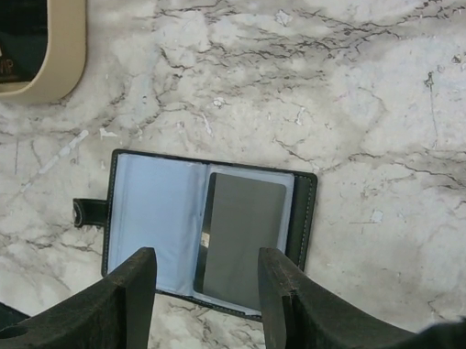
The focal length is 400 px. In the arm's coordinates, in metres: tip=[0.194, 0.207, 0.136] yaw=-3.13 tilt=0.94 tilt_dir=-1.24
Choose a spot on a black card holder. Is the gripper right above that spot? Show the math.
Black card holder: at (92, 209)
Spot straight below the gripper: (282, 234)
Error right in the picture ≈ -0.151 m
Error up in the picture ≈ 0.017 m
Picture right, in the arm's axes = (cos(yaw), sin(yaw)) = (cos(-3.13), sin(-3.13)) = (-1.000, -0.012)
Picture up, in the arm's axes = (-sin(yaw), cos(yaw)) = (0.012, -1.000)
Move = error right × picture right + error up × picture up = -0.151 × (-1.000, -0.012) + 0.017 × (0.012, -1.000) = (0.151, -0.015) m
New position = tip + move = (0.194, 0.207) + (0.151, -0.015) = (0.345, 0.192) m
Distance to move = √(0.151² + (-0.015)²) = 0.152 m
Lined up (within 0.02 m)? 0.152 ≥ 0.02, so no
